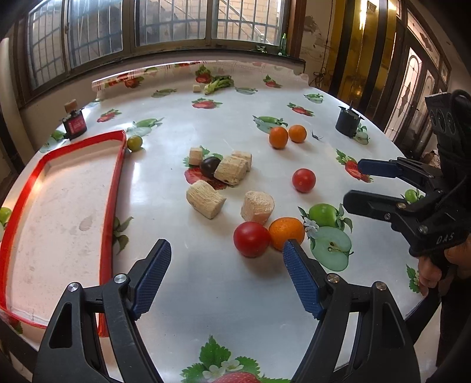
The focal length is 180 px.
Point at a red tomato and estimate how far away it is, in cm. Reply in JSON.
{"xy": [252, 239], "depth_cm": 14.8}
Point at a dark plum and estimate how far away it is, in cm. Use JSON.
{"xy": [210, 166], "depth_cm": 21.9}
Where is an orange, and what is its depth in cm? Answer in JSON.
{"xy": [286, 232], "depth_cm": 15.5}
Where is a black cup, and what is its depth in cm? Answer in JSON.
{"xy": [348, 120], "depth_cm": 34.5}
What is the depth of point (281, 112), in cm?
40.9
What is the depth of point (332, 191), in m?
0.232
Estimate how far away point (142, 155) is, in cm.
26.0
